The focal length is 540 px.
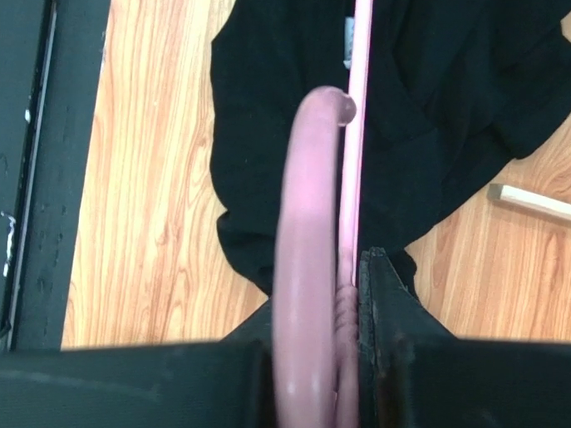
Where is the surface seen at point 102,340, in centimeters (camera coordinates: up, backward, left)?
(-9.0, -40.3, 12.8)

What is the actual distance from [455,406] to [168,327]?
0.39m

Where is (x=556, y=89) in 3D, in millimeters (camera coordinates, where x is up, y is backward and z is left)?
(93, -372, -201)

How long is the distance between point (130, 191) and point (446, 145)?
22.5cm

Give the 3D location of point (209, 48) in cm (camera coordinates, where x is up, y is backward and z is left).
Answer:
(11.6, -38.1, 5.2)

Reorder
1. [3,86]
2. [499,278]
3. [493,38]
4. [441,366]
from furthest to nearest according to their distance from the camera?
[499,278]
[3,86]
[493,38]
[441,366]

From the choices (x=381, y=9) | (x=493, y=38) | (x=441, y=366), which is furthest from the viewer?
(x=493, y=38)

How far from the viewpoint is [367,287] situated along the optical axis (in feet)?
0.35

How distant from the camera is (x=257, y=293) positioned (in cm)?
40.5

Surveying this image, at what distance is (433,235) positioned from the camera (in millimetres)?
407

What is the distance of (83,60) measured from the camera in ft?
1.26

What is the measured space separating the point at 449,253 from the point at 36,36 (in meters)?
0.33

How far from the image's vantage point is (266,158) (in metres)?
0.34

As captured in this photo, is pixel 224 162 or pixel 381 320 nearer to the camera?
pixel 381 320

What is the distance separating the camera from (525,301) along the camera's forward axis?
0.42 metres

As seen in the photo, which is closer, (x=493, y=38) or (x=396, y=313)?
(x=396, y=313)

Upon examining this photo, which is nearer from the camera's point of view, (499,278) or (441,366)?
(441,366)

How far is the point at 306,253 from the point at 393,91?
0.28 meters

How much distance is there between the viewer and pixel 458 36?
1.054ft

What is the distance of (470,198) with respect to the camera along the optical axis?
1.311ft

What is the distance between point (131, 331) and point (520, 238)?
1.000 ft

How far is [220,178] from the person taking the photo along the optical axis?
353mm

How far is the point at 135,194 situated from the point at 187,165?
41 mm
